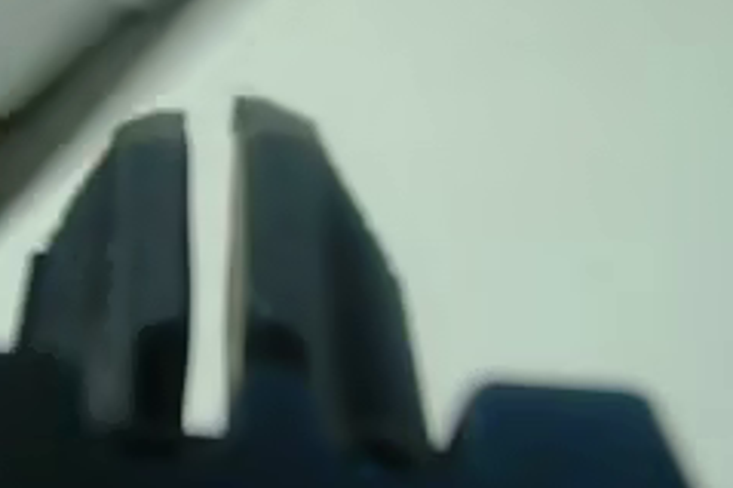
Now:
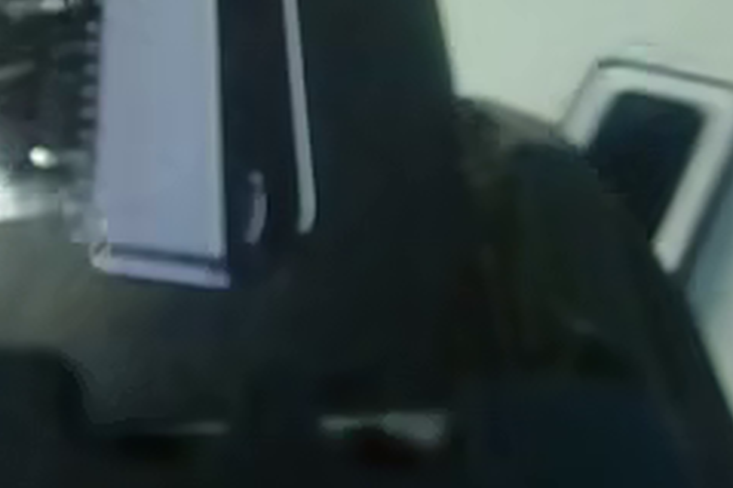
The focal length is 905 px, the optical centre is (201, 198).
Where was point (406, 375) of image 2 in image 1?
moved
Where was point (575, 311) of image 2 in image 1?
on the gripper
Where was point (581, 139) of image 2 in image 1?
out of view
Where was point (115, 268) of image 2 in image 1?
out of view
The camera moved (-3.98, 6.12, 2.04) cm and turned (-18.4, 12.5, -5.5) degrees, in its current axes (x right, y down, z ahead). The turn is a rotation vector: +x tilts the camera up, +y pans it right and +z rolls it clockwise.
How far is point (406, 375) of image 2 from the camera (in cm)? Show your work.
In image 1: it moved, so can't triangulate
Estimated depth: about 7.9 cm
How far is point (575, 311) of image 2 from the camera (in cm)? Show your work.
In image 1: it moves with the camera, so can't triangulate
Estimated depth: about 7.7 cm
